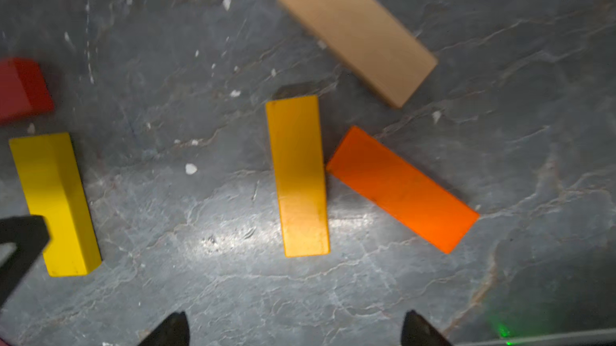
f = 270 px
TCP vertical move in camera frame for the amber bar at x=299, y=177: up
TCP vertical move in camera frame for the tan bar at x=353, y=21: up
TCP vertical move in camera frame for the orange bar at x=401, y=187: up
L/R offset to the amber bar at x=299, y=177 (cm; count right as positive): -0.3
left/right shift for the tan bar at x=353, y=21 (cm; count right as positive): +2.5
the orange bar at x=401, y=187 left or right of hand: right
